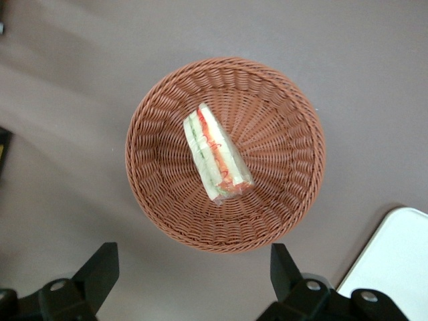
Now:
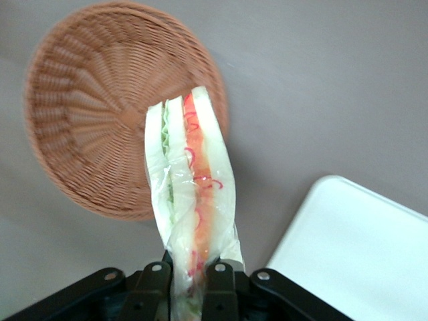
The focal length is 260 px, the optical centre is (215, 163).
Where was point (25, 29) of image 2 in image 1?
[118, 74]
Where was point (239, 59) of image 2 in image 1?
[326, 103]
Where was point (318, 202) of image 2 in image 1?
[391, 230]
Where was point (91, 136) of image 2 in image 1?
[182, 175]
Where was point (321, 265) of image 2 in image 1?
[391, 285]
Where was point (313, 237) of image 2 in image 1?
[385, 260]
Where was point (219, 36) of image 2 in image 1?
[307, 83]
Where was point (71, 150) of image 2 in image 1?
[162, 187]
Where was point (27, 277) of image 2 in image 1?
[107, 303]
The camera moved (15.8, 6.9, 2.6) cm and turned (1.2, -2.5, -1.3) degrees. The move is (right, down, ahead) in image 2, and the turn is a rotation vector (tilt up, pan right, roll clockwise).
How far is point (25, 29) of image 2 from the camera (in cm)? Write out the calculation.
Match in image 1: (118, 74)
Lens distortion: small
Corrected for the turn = (118, 74) rotated by (-1.2, 2.5, 1.3) degrees = (133, 79)
Shift in x = 133 - 25 = 108 px
Pixels from centre = 133 - 215 = -82 px
Depth = (focal length * move right - pixels from centre * move ahead) / shift = (260 * 15.8 - (-82) * 2.6) / 108 = (4108 - (-213.2)) / 108 = 4321.2 / 108 = 40.0 cm
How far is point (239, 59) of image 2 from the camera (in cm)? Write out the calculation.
Match in image 1: (326, 103)
Lens distortion: small
Corrected for the turn = (326, 103) rotated by (-1.2, 2.5, 1.3) degrees = (340, 110)
Shift in x = 340 - 239 = 101 px
Pixels from centre = 340 - 215 = 125 px
Depth = (focal length * move right - pixels from centre * move ahead) / shift = (260 * 15.8 - 125 * 2.6) / 101 = (4108 - 325) / 101 = 3783 / 101 = 37.5 cm
